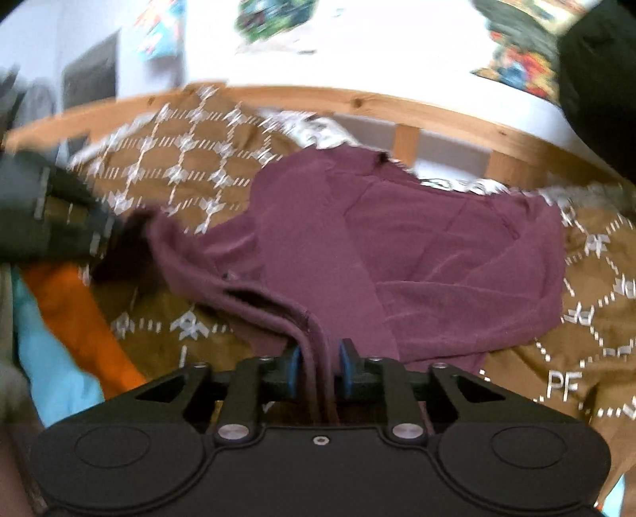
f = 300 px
### Could you tell me how far apart pixel x=407, y=397 and pixel x=69, y=214 really are?
1. 22 centimeters
2. 46 centimeters
1.

### Camera distance of pixel x=407, y=397?
1. 7 centimeters
2. 4 centimeters
1.

### dist pixel x=470, y=39 to pixel x=573, y=306?
1. 53 centimeters
2. 89 centimeters
1.

### depth from camera for pixel x=573, y=306
1. 43 centimeters
2. 12 centimeters
3. 7 centimeters
4. 23 centimeters
4.

### From where this photo was taken, how far away is pixel x=530, y=340?
1. 47 centimeters
2. 10 centimeters
3. 22 centimeters
3.

### Compared with pixel x=470, y=39, is pixel x=69, y=214 farther from the camera?
1. Yes
2. No
2.

### How far off is pixel x=409, y=100 from whoever took this picture?
1. 48 centimeters
2. 33 centimeters
3. 69 centimeters
4. 100 centimeters
1.

